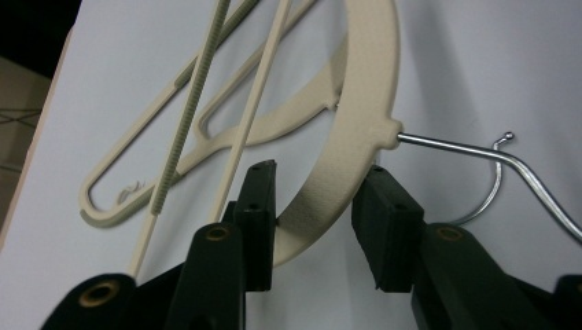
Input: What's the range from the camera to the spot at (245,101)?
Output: Estimated at 7.7 in.
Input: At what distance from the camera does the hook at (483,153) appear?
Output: Its depth is about 4.5 in.
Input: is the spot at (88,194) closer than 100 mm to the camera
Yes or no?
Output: no
